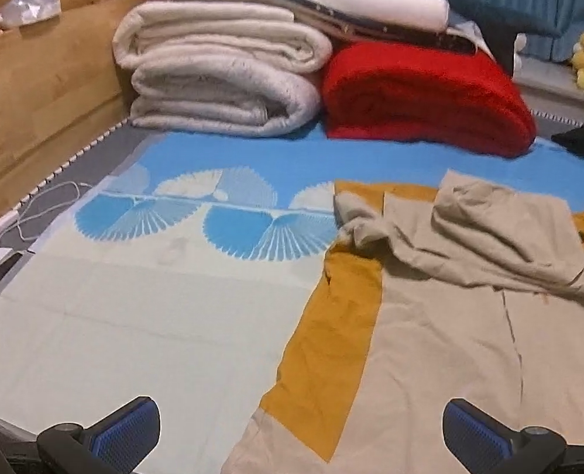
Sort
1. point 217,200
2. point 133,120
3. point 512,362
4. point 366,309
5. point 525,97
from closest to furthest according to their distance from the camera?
point 512,362 → point 366,309 → point 217,200 → point 133,120 → point 525,97

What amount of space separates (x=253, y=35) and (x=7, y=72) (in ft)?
2.101

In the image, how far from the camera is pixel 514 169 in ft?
3.457

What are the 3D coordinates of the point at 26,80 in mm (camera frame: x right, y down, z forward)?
(-639, -403, 878)

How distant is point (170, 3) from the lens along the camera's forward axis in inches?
43.10

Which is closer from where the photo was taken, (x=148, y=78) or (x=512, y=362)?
(x=512, y=362)

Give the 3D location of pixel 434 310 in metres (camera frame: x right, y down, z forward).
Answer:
(0.204, 0.102, 0.600)

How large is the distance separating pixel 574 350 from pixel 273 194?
2.129 ft

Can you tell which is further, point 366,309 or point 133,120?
point 133,120

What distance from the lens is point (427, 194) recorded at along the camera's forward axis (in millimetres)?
879

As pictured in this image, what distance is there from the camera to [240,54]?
110.9 centimetres

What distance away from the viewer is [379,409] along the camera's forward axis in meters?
0.479

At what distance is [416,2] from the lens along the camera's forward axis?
1041 millimetres

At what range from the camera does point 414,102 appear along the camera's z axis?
1.075 meters

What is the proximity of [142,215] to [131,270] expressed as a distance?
179 millimetres

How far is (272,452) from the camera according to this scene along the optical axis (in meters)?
0.444

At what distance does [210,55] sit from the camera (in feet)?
3.637

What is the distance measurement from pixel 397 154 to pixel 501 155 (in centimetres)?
31.5

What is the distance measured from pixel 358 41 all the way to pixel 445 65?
25.1 centimetres

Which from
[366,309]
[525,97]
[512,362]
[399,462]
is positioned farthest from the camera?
[525,97]

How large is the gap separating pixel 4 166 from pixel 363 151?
2.920 feet

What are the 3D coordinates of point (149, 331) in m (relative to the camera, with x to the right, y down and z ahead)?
(-0.209, 0.133, 0.607)
